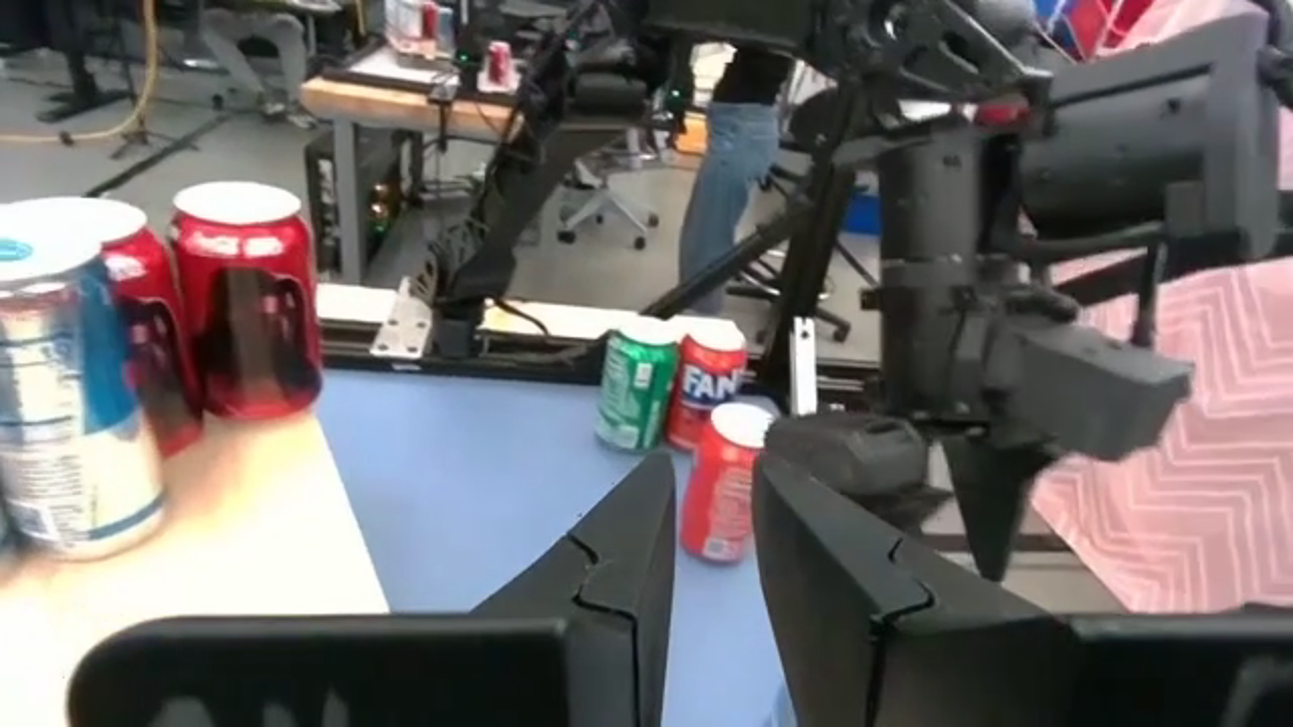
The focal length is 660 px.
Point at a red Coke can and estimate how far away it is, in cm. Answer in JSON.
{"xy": [239, 231], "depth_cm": 30.8}
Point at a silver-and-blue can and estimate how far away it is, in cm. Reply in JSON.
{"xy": [77, 451], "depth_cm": 24.7}
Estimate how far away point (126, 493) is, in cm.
26.8
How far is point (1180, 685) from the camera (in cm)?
3.6
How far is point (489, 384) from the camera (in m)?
0.701
